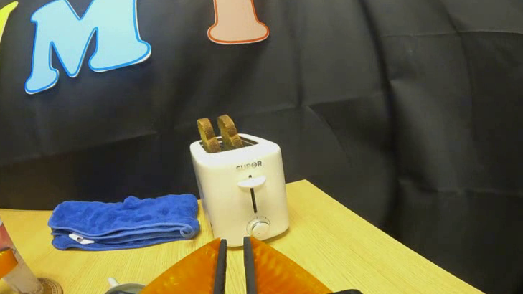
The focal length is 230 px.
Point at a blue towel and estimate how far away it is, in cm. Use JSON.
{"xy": [136, 223], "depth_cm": 36.5}
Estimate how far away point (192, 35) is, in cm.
47.5
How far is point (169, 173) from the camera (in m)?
0.506
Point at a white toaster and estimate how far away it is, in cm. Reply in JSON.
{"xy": [239, 173], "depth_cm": 29.4}
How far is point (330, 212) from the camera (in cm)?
36.8
